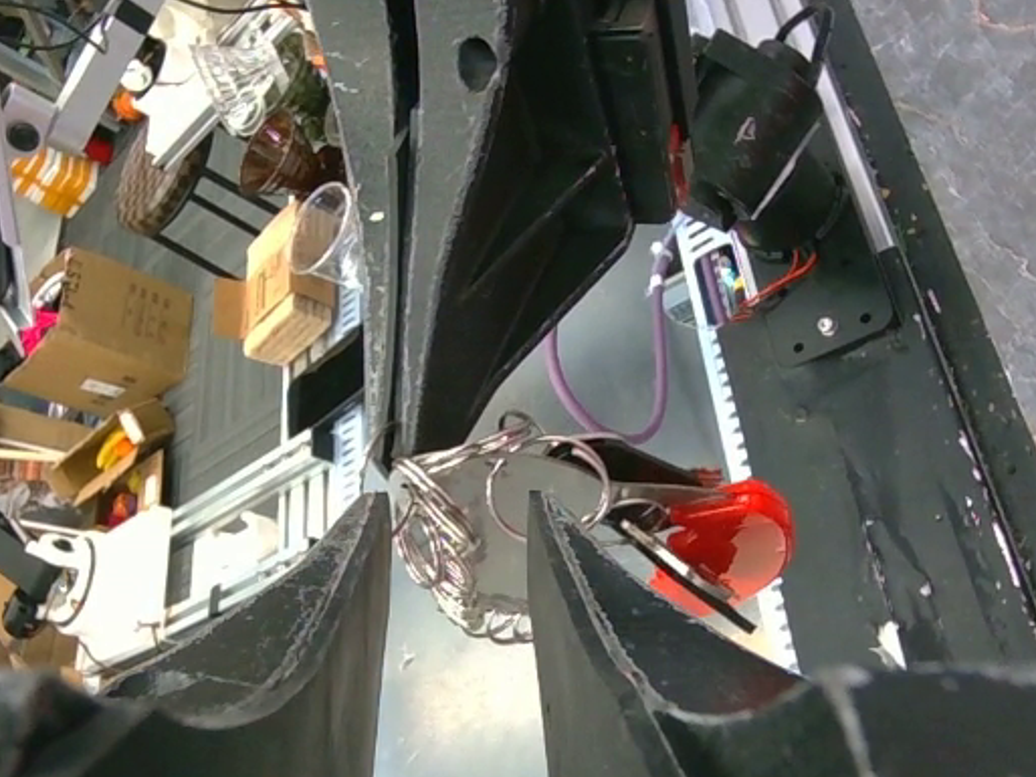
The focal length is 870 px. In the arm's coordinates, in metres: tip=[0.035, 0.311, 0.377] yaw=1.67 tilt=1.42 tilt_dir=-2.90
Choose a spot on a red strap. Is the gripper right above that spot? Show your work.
Red strap: pixel (719, 535)
Spot straight below the gripper: (1018, 718)
Offset right in the image ≈ 0.019 m (measured parallel to the ground, though from here the point appears left of the landing spot)
Offset up in the image ≈ 0.005 m
Image right, in the arm's axes = (cos(yaw), sin(yaw)) = (cos(1.67), sin(1.67)) = (-0.099, 0.995)
Image up, in the arm's axes = (-sin(yaw), cos(yaw)) = (-0.995, -0.099)
Move = offset right × image right + offset up × image up = 0.019 × (-0.099, 0.995) + 0.005 × (-0.995, -0.099) = (-0.007, 0.018) m
Goal = tip + move = (0.035, 0.311) + (-0.007, 0.018) = (0.028, 0.329) m
Distance to move = √((-0.007)² + 0.018²) = 0.019 m
Lined up (within 0.02 m)? 0.019 < 0.02, so yes
